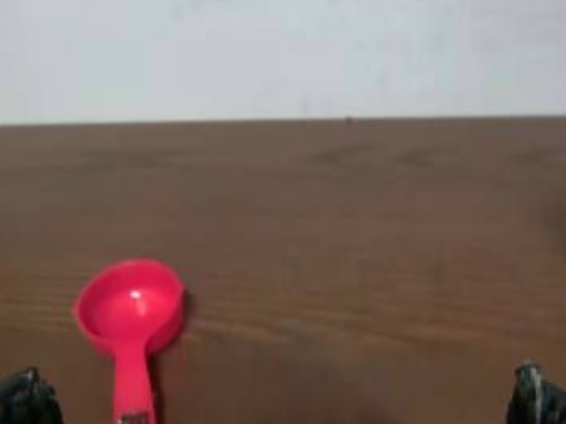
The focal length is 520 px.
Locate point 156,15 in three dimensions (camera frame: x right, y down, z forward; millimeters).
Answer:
(-137, -214, 567)

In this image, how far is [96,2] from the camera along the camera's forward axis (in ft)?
1.86

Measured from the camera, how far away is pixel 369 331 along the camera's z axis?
323 millimetres

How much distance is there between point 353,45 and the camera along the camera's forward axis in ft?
1.84

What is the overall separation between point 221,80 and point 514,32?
31.8 centimetres

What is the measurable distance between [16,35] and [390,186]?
46.0cm

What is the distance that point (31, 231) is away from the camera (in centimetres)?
44.9

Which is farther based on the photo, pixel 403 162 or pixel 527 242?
pixel 403 162

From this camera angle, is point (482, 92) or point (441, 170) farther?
point (482, 92)

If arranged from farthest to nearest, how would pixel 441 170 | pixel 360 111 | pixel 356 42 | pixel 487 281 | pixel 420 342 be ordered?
pixel 360 111
pixel 356 42
pixel 441 170
pixel 487 281
pixel 420 342

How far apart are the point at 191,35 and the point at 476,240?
1.234 ft

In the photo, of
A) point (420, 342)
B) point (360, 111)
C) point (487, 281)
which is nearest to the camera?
point (420, 342)

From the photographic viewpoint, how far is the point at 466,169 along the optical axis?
48.8 centimetres

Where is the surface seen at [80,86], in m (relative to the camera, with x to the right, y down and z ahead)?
(-0.242, -0.150, 0.621)

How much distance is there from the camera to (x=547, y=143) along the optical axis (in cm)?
52.0

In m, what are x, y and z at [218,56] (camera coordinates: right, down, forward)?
(-0.072, -0.174, 0.583)

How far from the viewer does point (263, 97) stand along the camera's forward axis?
1.981 feet

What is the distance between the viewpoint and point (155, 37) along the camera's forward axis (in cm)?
57.9

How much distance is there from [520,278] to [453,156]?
0.19 meters

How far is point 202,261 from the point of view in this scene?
397 mm

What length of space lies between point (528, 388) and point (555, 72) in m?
0.55

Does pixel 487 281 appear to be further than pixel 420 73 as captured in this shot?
No

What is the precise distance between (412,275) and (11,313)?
284 millimetres
